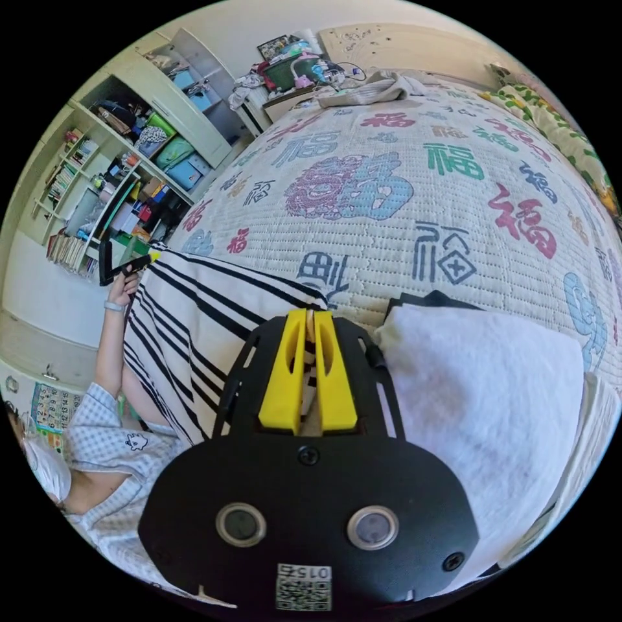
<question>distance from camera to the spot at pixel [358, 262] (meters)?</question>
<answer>0.173 meters</answer>
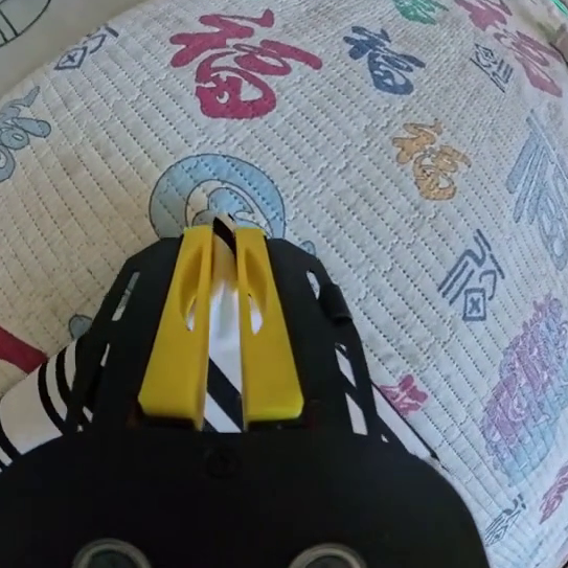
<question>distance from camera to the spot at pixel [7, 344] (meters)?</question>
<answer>0.140 meters</answer>
